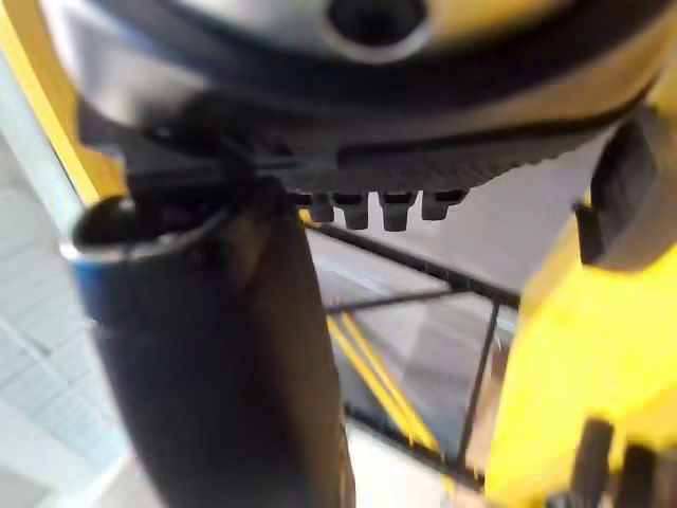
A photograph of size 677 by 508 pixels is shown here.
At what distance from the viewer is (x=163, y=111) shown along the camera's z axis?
0.161ft

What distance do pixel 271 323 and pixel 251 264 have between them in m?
0.012

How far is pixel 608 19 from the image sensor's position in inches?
1.75

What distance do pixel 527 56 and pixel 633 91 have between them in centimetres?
2.4

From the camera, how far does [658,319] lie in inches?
8.97

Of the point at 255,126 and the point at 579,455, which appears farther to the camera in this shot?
the point at 579,455

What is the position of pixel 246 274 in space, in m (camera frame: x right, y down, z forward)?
(-0.018, 0.002, 0.056)

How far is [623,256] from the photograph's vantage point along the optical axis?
26.7cm

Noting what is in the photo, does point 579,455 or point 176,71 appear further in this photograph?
point 579,455

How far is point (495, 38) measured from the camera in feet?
0.152

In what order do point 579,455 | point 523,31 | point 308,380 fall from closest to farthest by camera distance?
point 523,31, point 308,380, point 579,455

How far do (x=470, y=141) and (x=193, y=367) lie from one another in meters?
0.063

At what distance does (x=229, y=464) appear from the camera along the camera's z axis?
6.0cm

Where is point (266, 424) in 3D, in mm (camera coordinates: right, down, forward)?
(-15, 31, 61)

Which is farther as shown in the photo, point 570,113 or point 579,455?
point 579,455

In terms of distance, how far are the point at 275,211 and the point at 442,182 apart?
4.0cm

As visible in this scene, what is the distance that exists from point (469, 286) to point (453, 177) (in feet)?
2.685

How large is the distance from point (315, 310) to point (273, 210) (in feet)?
0.087

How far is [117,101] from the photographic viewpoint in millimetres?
49

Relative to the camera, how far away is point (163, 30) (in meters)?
0.043

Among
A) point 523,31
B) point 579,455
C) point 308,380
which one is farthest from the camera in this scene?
point 579,455

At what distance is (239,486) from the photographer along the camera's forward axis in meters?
0.061

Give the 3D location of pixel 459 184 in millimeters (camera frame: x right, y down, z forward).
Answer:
(28, -19, 79)
